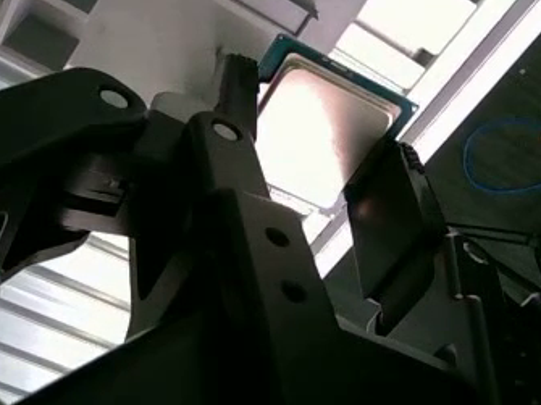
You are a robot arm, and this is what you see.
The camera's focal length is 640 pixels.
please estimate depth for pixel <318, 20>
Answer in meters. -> 0.304
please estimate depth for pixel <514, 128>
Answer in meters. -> 1.331
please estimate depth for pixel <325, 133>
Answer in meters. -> 0.147
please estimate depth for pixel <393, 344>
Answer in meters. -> 0.091
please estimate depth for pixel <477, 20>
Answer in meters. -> 0.314
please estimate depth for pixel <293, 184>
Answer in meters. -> 0.155
